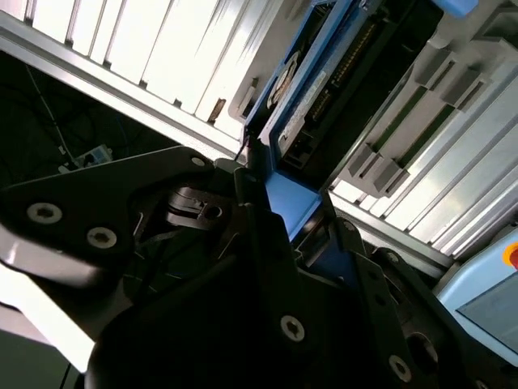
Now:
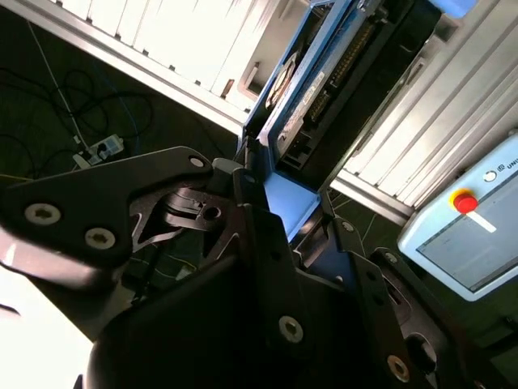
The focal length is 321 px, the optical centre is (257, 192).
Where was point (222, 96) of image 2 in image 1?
[210, 121]
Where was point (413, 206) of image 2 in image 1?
[451, 255]
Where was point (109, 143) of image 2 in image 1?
[97, 153]
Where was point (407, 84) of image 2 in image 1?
[458, 109]
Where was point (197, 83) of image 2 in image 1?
[177, 103]
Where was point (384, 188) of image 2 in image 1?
[417, 234]
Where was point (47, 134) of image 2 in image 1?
[29, 145]
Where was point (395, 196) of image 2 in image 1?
[430, 243]
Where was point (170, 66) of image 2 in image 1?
[140, 83]
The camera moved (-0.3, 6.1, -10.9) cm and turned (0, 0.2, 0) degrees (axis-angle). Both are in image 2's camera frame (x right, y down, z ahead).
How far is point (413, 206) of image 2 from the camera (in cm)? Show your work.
Same point in image 1: (451, 255)
Lens distortion: small
Corrected for the turn = (451, 255) rotated by (0, -0.2, 0) degrees = (449, 255)
Disparity in y = 255 - 206 = 49 px
Pixels from centre = 255 - 192 = 63 px
Depth = (focal length · move down - pixels from centre · move ahead) / disparity = (321 · 6.1 - 63 · (-10.9)) / 49 = (1958.1 - (-686.7)) / 49 = 2644.8 / 49 = 54.0 cm
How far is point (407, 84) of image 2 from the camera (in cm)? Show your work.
Same point in image 1: (458, 109)
Lens distortion: small
Corrected for the turn = (458, 109) rotated by (0, -0.2, 0) degrees = (456, 109)
Disparity in x = 456 - 407 = 49 px
Pixels from centre = 456 - 257 = 199 px
Depth = (focal length · move right - pixels from centre · move ahead) / disparity = (321 · (-0.3) - 199 · (-10.9)) / 49 = (-96.3 - (-2169.1)) / 49 = 2072.8 / 49 = 42.3 cm
